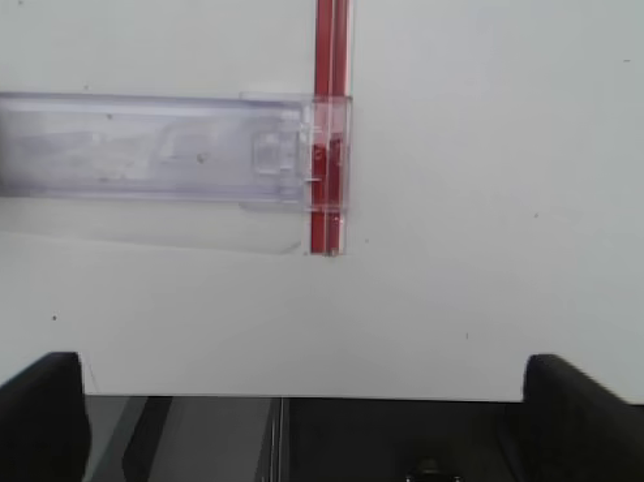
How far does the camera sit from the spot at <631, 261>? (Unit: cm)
approx. 23.2 cm

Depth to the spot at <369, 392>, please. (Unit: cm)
approx. 24.1 cm

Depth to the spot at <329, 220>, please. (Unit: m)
approx. 0.221 m

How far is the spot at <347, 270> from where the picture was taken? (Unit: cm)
approx. 22.7 cm

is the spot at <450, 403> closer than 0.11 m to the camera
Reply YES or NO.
NO

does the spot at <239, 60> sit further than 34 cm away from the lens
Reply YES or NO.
NO

